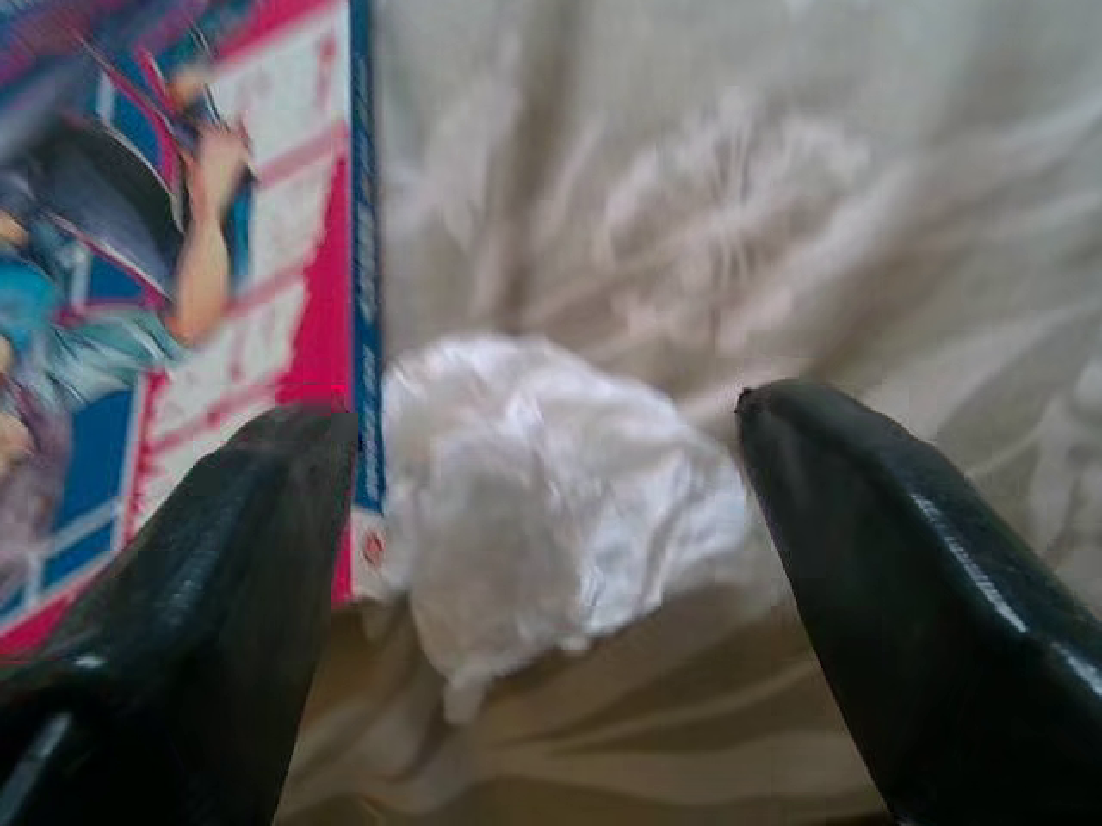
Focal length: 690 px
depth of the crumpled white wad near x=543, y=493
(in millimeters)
about 121 mm
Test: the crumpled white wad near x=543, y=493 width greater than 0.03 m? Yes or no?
yes
